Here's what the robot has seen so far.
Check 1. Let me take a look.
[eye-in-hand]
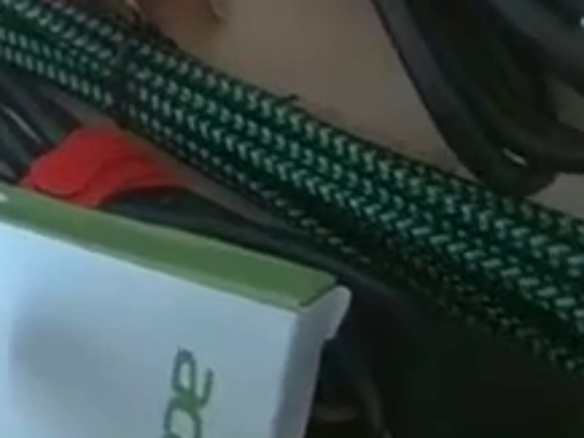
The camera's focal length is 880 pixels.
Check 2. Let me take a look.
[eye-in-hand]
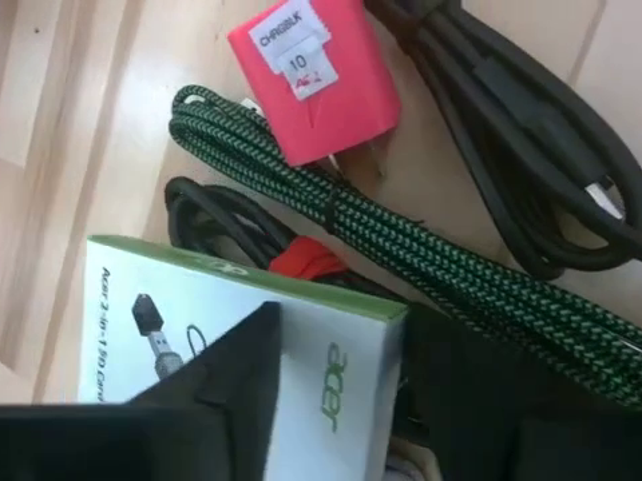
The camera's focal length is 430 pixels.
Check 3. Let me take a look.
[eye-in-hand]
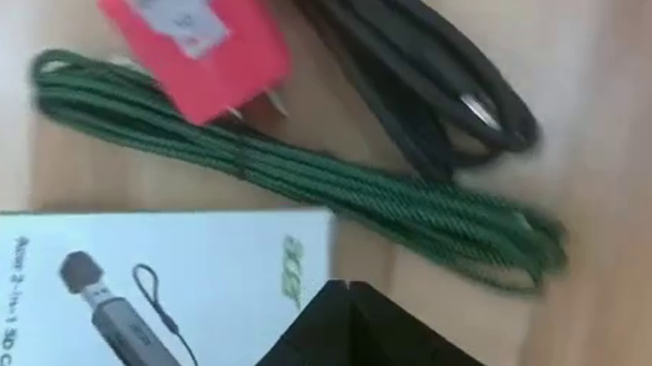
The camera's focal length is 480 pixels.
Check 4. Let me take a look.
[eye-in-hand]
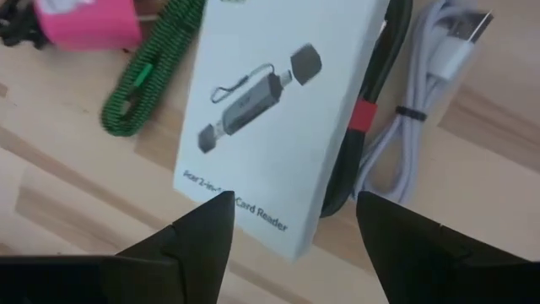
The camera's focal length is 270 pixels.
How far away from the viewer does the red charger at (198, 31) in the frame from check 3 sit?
~117 mm
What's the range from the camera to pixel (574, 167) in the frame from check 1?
~118 mm
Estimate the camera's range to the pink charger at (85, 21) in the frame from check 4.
~124 mm
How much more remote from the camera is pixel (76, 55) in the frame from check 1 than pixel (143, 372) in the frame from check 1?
~37 mm
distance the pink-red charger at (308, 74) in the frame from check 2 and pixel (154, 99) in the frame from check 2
~99 mm
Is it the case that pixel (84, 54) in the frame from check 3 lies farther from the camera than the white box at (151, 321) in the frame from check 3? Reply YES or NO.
YES
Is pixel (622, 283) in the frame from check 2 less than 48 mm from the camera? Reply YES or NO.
NO
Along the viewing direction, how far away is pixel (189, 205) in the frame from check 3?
~164 mm
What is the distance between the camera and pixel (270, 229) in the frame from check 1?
~136 mm
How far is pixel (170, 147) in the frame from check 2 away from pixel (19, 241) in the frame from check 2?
~107 mm
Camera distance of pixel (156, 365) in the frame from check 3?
~136 mm
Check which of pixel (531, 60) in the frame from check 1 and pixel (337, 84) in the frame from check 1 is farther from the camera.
Pixel (337, 84) in the frame from check 1
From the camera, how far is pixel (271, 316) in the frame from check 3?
~137 mm
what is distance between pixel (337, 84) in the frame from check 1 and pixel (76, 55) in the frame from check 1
~43 mm
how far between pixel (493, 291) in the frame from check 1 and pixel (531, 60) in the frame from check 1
~31 mm
